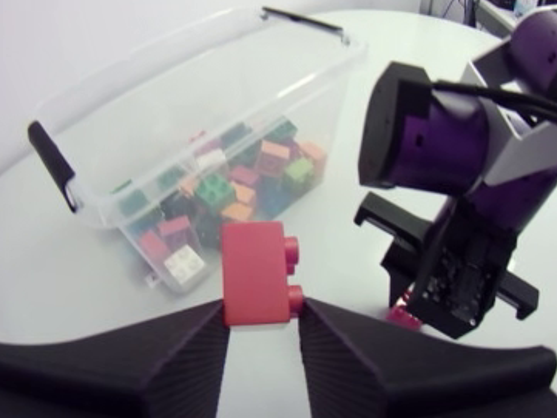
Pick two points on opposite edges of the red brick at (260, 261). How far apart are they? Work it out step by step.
Physical span ~ 3.3 cm
Endpoints: (259, 222), (264, 324)
Span in the image = sqrt((264 - 259)**2 + (324 - 222)**2) = 102 px
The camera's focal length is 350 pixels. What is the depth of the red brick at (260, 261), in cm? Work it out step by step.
Depth = focal length * physical span / span in the image = 350 * 3.3 / 102 = 11.3 cm
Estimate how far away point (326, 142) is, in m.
0.363
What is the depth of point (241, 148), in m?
0.251
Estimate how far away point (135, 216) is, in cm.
19.2
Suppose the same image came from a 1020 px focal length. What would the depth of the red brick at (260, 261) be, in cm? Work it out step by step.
Depth = focal length * physical span / span in the image = 1020 * 3.3 / 102 = 33.0 cm
